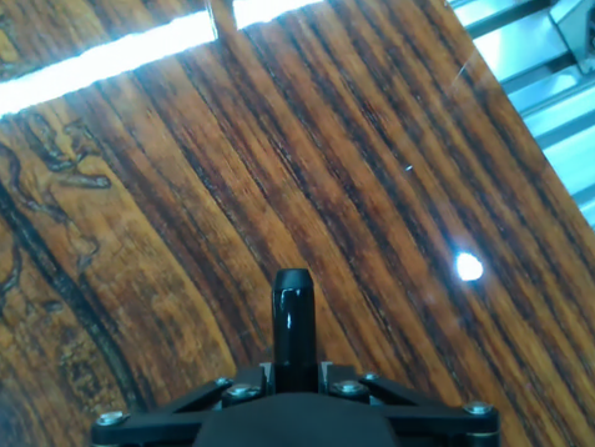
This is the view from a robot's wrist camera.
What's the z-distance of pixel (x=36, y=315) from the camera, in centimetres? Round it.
Its depth is about 30 cm.

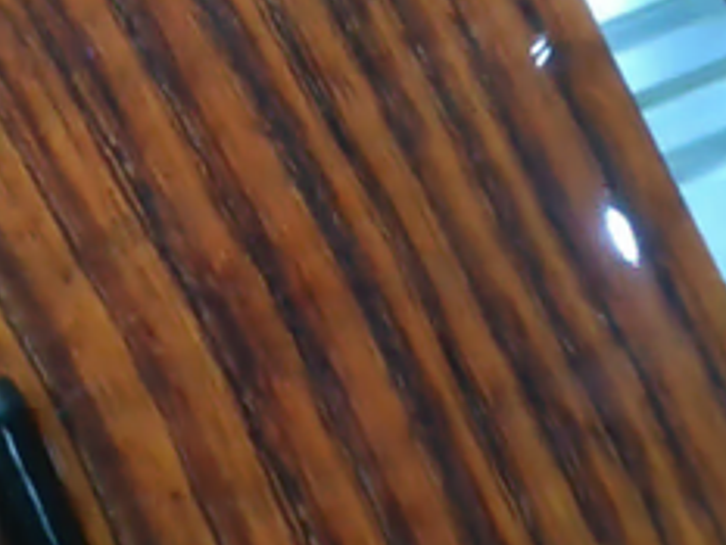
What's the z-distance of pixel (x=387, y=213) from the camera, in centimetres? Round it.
Its depth is about 38 cm.

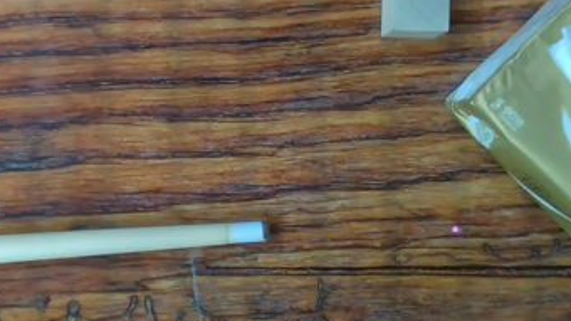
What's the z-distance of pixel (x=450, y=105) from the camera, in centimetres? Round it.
Its depth is about 41 cm.

